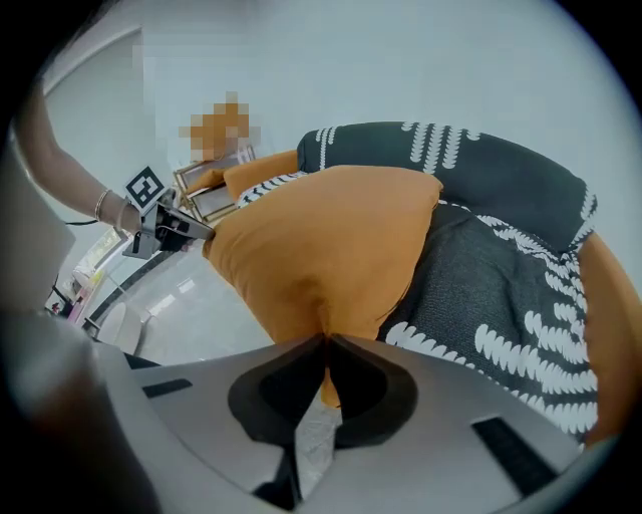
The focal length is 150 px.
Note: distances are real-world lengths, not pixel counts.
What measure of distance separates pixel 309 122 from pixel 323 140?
0.286m

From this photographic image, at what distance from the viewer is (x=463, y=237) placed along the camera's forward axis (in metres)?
0.270

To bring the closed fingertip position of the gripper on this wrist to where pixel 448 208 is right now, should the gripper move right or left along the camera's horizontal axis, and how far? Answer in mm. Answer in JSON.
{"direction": "right", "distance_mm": 429}

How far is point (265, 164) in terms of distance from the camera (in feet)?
2.988

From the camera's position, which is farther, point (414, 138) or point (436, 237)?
point (414, 138)

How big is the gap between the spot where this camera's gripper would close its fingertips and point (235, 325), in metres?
0.739

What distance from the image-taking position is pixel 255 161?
88.6 centimetres

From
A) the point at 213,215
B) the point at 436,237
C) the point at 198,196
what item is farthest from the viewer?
the point at 213,215

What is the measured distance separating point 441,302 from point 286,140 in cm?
167.4

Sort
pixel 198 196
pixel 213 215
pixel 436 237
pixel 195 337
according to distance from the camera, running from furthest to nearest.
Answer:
pixel 213 215 > pixel 198 196 > pixel 195 337 > pixel 436 237

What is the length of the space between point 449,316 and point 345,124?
103.7 cm

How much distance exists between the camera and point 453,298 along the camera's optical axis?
0.188 meters

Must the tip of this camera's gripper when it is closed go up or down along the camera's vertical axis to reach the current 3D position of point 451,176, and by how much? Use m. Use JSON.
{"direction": "up", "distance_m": 0.344}

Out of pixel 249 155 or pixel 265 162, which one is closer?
pixel 265 162

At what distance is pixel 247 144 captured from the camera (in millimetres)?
1054

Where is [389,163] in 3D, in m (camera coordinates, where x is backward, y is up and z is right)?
(-0.591, 0.419, 0.292)

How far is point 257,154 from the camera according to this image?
134.4 cm

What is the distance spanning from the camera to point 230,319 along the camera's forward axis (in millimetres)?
659

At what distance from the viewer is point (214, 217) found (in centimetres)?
128.4

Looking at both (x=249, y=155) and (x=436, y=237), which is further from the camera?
(x=249, y=155)

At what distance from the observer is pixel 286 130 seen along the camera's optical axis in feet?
3.798

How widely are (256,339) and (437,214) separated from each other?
83.0 cm

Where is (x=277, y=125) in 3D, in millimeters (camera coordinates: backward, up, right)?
(-1207, 1305, -477)

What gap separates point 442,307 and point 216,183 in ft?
4.873

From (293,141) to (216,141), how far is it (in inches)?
28.15

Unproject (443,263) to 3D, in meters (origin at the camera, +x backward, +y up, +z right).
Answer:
(-0.231, -0.013, 0.213)

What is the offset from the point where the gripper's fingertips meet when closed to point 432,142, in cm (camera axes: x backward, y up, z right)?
(-31.7, 48.9, 42.0)
